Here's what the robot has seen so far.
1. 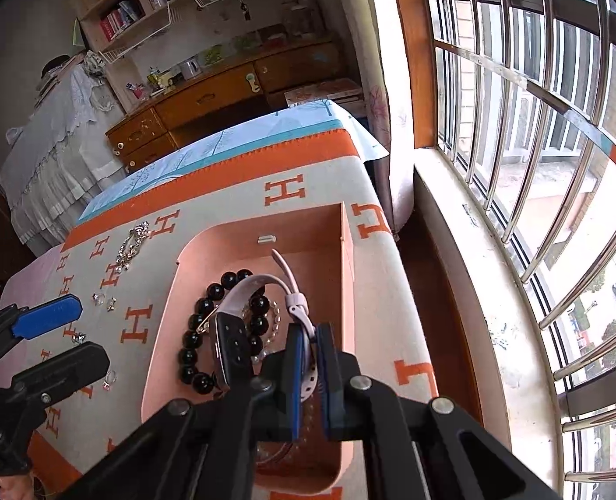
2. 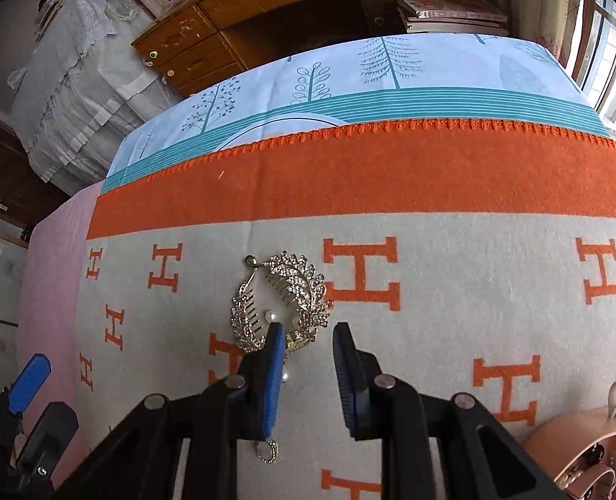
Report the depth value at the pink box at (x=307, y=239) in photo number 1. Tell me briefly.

Looks like 209 millimetres.

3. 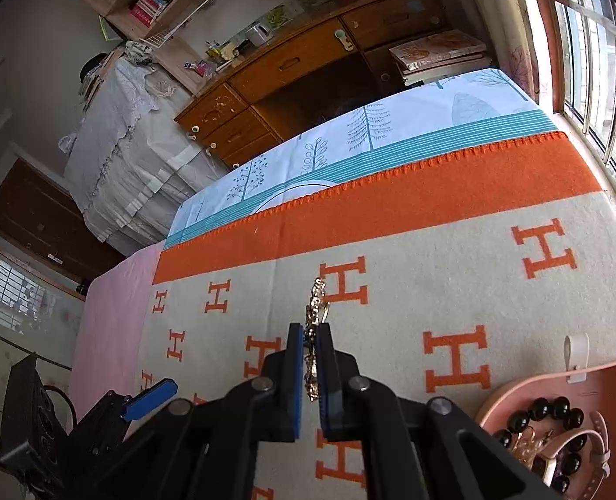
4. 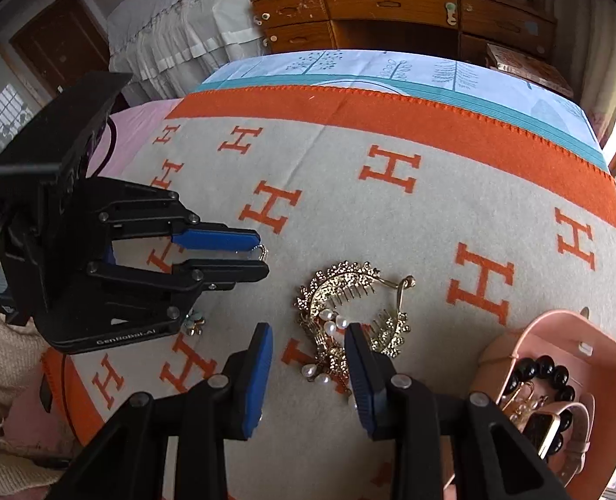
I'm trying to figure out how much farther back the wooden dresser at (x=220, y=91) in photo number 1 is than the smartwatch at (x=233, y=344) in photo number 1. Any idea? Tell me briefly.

By about 795 millimetres.

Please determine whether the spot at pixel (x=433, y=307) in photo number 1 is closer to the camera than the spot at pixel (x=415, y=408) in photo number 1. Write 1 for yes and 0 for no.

0

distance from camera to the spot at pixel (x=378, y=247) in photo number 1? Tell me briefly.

Roughly 212 millimetres.

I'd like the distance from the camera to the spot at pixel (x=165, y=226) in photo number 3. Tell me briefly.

Close to 1539 millimetres.

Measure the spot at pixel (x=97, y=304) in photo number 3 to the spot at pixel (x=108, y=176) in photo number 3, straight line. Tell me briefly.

Approximately 786 millimetres.

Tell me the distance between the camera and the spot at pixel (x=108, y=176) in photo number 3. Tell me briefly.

It's roughly 1294 millimetres from the lens.

